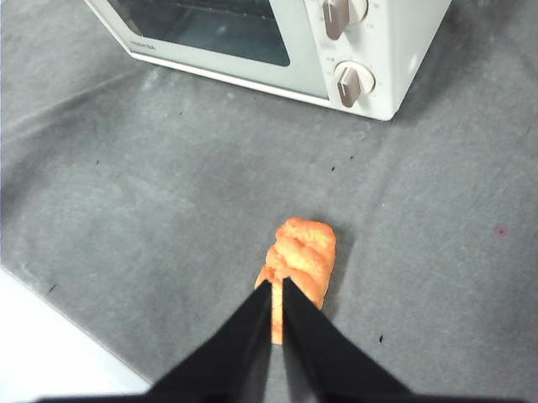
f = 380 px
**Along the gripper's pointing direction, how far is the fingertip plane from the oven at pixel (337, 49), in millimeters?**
211

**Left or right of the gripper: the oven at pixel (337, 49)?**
right

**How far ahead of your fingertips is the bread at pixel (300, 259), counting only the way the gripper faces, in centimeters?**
17.5

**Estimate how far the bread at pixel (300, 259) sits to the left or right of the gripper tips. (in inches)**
right 0.8

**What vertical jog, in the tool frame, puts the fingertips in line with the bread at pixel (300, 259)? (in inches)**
down 3.5

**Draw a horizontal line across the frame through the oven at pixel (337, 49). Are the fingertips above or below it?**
below

